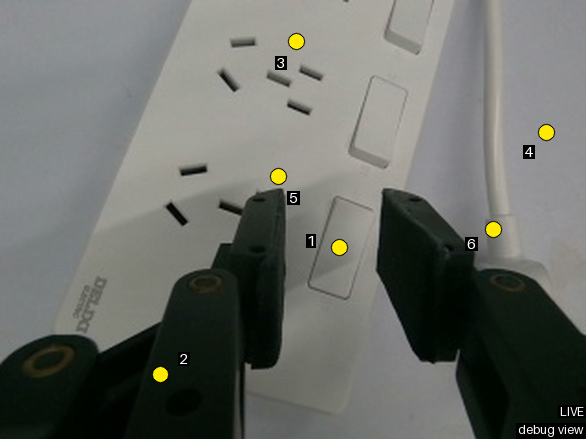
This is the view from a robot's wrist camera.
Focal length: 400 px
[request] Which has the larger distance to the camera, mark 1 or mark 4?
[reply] Between mark 1 and mark 4, the greater distance from the camera belongs to mark 4.
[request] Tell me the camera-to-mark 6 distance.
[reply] Measured from the camera, mark 6 is 13.9 cm away.
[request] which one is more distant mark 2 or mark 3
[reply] As for mark 2 and mark 3, the farther away is mark 3.
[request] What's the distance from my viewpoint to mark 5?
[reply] In camera coordinates, mark 5 has a depth of 12.2 cm.
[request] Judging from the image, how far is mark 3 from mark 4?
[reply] Mark 4 lies at a distance from mark 3 of about 12.2 cm.
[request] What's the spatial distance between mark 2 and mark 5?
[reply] The estimated distance from mark 5 to mark 2 is 7.8 cm.
